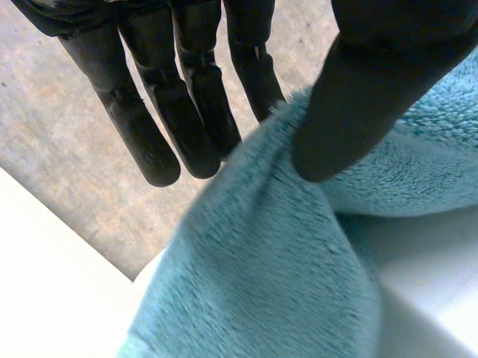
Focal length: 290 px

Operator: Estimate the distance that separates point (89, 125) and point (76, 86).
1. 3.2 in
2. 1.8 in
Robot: 1
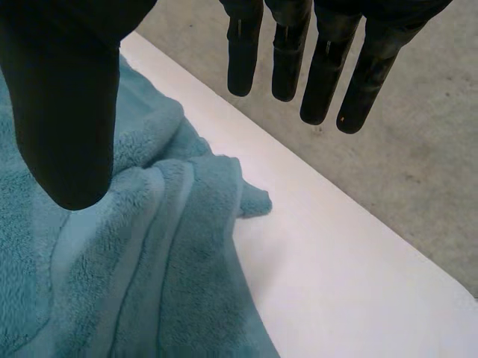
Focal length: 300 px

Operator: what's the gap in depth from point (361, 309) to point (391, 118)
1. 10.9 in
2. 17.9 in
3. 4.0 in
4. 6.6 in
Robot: 4
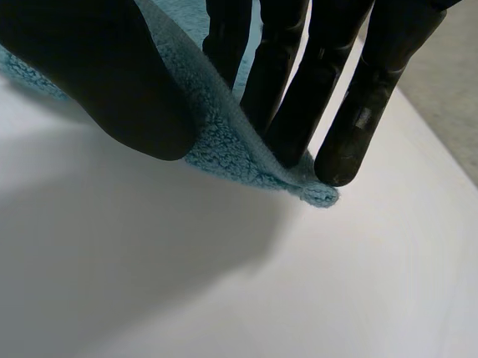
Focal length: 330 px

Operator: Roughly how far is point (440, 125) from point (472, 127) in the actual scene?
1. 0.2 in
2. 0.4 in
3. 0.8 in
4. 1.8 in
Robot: 4
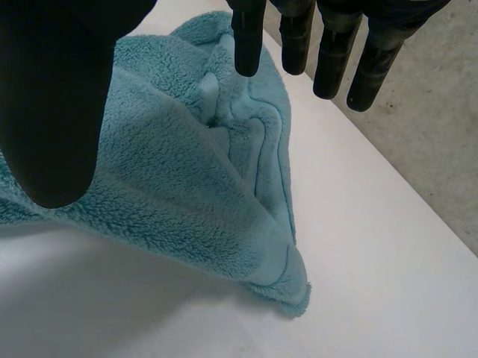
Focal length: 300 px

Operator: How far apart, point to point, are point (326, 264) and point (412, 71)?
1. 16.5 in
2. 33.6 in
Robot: 1
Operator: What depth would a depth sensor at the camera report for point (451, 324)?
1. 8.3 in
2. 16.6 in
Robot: 2
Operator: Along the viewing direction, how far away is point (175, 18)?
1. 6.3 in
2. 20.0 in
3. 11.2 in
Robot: 2
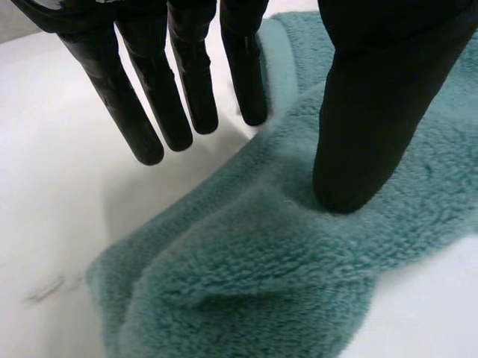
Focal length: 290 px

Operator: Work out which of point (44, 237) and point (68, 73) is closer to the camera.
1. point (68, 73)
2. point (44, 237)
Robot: 2
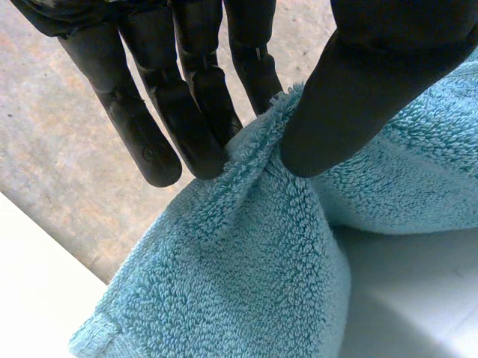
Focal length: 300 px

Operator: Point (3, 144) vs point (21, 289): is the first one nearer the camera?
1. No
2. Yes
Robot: 1
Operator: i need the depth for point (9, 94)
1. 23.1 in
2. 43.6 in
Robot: 1
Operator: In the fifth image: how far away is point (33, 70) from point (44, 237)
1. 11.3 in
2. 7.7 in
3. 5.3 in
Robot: 1
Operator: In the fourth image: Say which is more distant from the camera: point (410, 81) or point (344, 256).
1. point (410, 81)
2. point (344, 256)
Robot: 1
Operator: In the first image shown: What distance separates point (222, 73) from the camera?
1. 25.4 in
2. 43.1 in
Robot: 1
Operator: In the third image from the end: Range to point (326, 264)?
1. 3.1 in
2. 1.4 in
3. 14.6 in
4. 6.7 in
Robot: 3
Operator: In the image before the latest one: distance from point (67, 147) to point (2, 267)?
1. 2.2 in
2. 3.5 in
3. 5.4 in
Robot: 3
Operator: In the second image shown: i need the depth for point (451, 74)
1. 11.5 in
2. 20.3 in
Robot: 2
